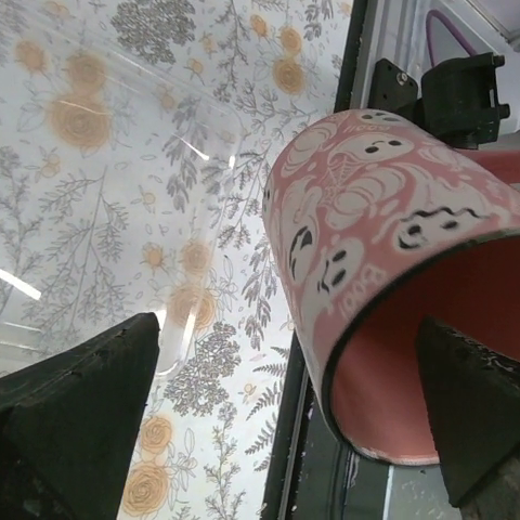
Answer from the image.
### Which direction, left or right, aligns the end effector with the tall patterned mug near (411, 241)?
right

